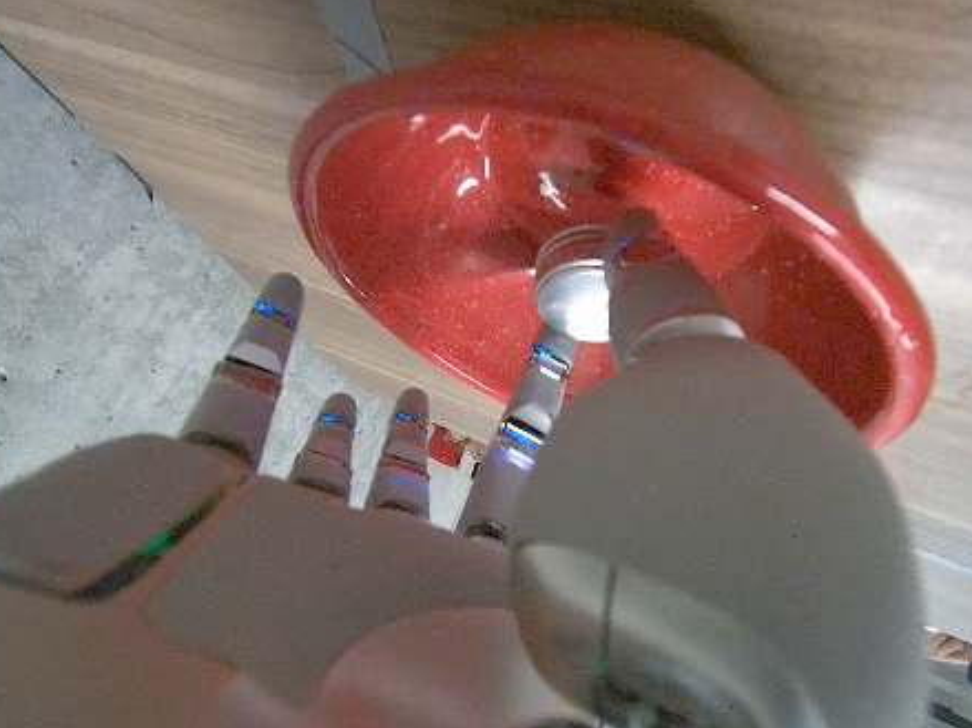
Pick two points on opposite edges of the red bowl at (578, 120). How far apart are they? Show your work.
True size: about 11.5 cm
Edges: (293, 180), (882, 250)
Apparent size = sqrt((882 - 293)^2 + (250 - 180)^2) = 593 px
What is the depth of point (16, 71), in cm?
24.6
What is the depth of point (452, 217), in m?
0.18
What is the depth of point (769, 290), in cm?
15.1
